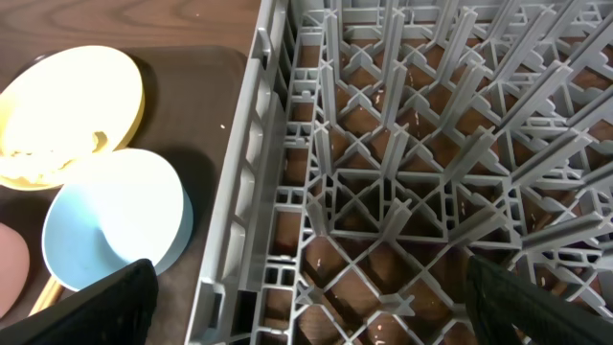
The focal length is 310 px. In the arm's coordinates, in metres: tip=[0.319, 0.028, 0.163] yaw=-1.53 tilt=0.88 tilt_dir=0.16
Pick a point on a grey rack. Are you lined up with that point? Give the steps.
Grey rack: at (402, 172)
Spot straight below the gripper: (331, 306)
Offset right in the picture ≈ 0.065 m
Offset up in the picture ≈ 0.106 m
Picture right, in the arm's axes = (cos(yaw), sin(yaw)) = (cos(-1.53), sin(-1.53)) = (0.041, -0.999)
Picture up, in the arm's axes = (-sin(yaw), cos(yaw)) = (0.999, 0.041)
Move = offset right × picture right + offset up × picture up = 0.065 × (0.041, -0.999) + 0.106 × (0.999, 0.041) = (0.109, -0.061) m
New position = tip + move = (0.319, 0.028) + (0.109, -0.061) = (0.428, -0.033) m
Length of the move = √(0.109² + (-0.061)²) = 0.125 m
Lined up (within 0.02 m)? 0.125 ≥ 0.02, so no
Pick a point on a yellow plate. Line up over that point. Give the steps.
Yellow plate: at (67, 106)
Spot straight below the gripper: (331, 306)
Offset right in the picture ≈ -0.304 m
Offset up in the picture ≈ 0.211 m
Picture right, in the arm's axes = (cos(yaw), sin(yaw)) = (cos(-1.53), sin(-1.53)) = (0.041, -0.999)
Picture up, in the arm's axes = (-sin(yaw), cos(yaw)) = (0.999, 0.041)
Move = offset right × picture right + offset up × picture up = -0.304 × (0.041, -0.999) + 0.211 × (0.999, 0.041) = (0.198, 0.312) m
New position = tip + move = (0.319, 0.028) + (0.198, 0.312) = (0.517, 0.340) m
Length of the move = √(0.198² + 0.312²) = 0.370 m
Lined up already (within 0.02 m)? 0.370 ≥ 0.02, so no
